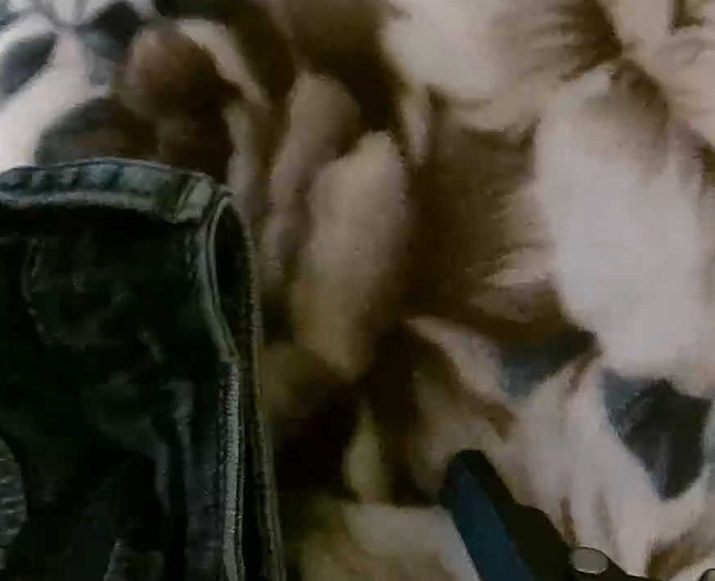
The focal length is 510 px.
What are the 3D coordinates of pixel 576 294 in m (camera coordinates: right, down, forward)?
(0.053, 0.000, 0.114)

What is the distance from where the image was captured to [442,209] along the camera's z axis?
0.120m

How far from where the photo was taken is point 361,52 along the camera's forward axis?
126mm

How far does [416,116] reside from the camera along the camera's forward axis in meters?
0.122

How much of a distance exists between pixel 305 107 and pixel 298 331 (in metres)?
0.058

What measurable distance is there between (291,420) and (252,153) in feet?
0.228

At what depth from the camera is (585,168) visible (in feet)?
0.370

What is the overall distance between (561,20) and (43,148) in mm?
166

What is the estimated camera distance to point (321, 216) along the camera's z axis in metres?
0.121

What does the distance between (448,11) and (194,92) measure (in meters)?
0.076

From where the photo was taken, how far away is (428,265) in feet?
0.395

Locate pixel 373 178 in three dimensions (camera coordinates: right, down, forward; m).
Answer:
(0.004, -0.027, 0.119)

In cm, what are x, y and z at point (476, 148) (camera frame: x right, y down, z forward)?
(3.0, -3.5, 12.0)

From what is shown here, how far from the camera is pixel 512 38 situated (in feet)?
0.399

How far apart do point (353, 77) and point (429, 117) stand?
0.077ft

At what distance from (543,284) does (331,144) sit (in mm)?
62

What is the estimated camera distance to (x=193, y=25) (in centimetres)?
13.2

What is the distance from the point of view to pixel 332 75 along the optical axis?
4.98 inches
